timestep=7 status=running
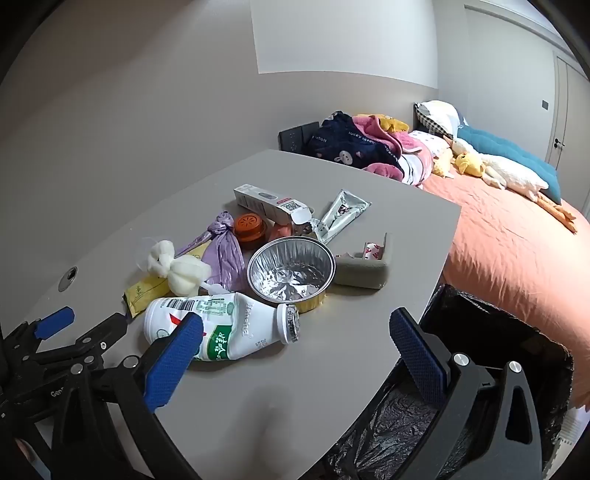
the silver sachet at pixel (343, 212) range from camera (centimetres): 30.8
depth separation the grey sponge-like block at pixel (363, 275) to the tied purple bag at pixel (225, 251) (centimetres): 4.5
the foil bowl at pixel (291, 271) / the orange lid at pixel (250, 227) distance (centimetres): 7.3
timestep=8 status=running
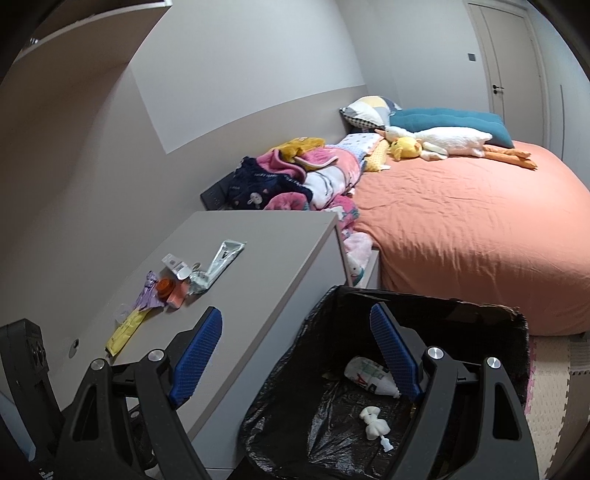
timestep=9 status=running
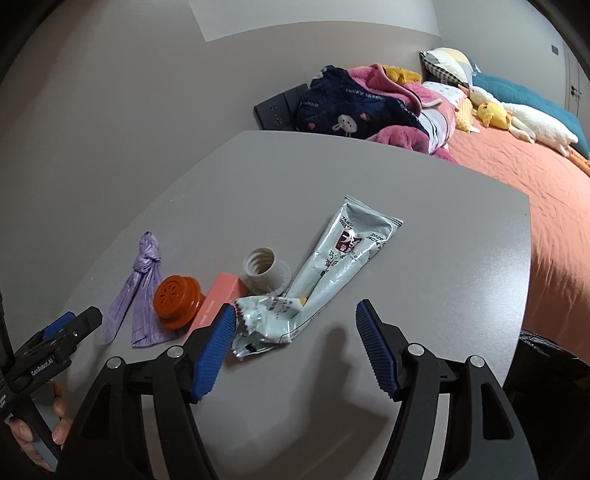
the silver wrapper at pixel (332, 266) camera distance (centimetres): 15.1
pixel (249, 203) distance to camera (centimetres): 24.3
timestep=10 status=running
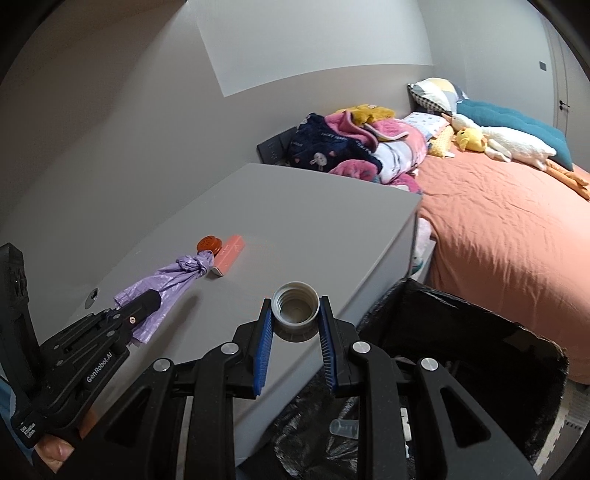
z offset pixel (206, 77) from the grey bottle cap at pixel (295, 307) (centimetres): 32.0
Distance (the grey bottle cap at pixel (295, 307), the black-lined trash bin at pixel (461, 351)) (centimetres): 39.4
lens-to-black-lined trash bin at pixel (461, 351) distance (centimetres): 30.4
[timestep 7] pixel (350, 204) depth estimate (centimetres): 32.0
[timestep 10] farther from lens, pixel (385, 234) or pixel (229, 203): pixel (229, 203)
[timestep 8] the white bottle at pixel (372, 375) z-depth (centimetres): 40.1
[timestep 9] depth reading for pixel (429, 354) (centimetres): 6.8
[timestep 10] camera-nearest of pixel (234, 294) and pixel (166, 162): pixel (234, 294)
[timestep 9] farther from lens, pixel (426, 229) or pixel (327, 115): pixel (327, 115)
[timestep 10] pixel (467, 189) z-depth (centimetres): 72.2
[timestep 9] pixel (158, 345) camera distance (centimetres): 15.9
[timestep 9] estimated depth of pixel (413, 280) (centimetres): 13.8
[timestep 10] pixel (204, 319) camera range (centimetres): 27.0
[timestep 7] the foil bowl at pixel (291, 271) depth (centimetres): 24.2
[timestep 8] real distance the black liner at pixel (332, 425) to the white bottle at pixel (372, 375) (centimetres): 14.0
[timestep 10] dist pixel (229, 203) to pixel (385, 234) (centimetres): 33.9
